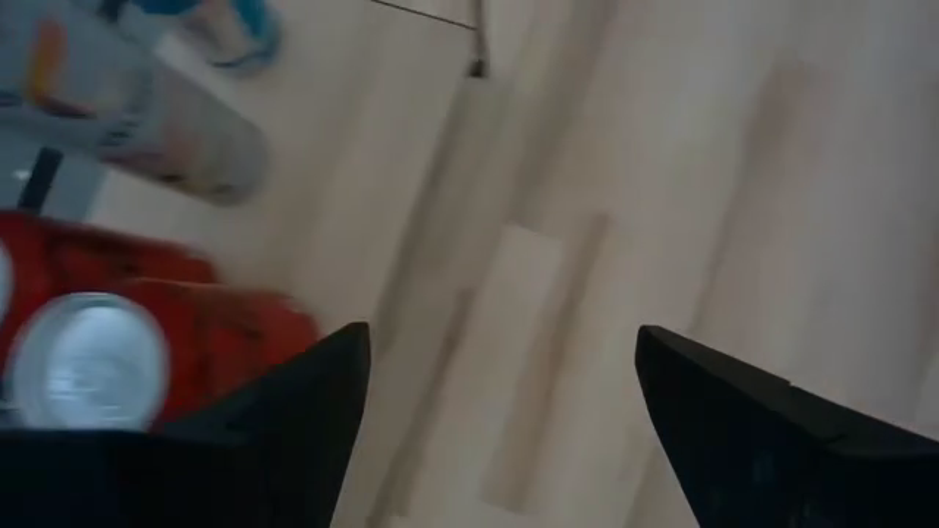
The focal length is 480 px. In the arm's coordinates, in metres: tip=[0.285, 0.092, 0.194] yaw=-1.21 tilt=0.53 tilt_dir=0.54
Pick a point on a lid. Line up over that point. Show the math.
Lid: at (85, 374)
Where the gripper would land: (523, 351)
Offset right in the picture ≈ -0.143 m
Offset up in the picture ≈ -0.007 m
Picture right, in the arm's axes = (cos(yaw), sin(yaw)) = (cos(-1.21), sin(-1.21)) = (0.353, -0.936)
Picture up, in the arm's axes = (-sin(yaw), cos(yaw)) = (0.936, 0.353)
Move = offset right × picture right + offset up × picture up = -0.143 × (0.353, -0.936) + (-0.007) × (0.936, 0.353) = (-0.057, 0.131) m
Goal = tip + move = (0.285, 0.092) + (-0.057, 0.131) = (0.228, 0.223) m
Length of the move = √((-0.057)² + 0.131²) = 0.143 m
Lined up already (within 0.02 m)? 0.143 ≥ 0.02, so no
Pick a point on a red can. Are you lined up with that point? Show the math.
Red can: at (63, 257)
Where the gripper would land: (523, 351)
Offset right in the picture ≈ -0.173 m
Offset up in the picture ≈ 0.037 m
Picture right, in the arm's axes = (cos(yaw), sin(yaw)) = (cos(-1.21), sin(-1.21)) = (0.353, -0.936)
Picture up, in the arm's axes = (-sin(yaw), cos(yaw)) = (0.936, 0.353)
Move = offset right × picture right + offset up × picture up = -0.173 × (0.353, -0.936) + 0.037 × (0.936, 0.353) = (-0.026, 0.175) m
Goal = tip + move = (0.285, 0.092) + (-0.026, 0.175) = (0.259, 0.267) m
Length of the move = √((-0.026)² + 0.175²) = 0.177 m
Lined up (within 0.02 m)? 0.177 ≥ 0.02, so no
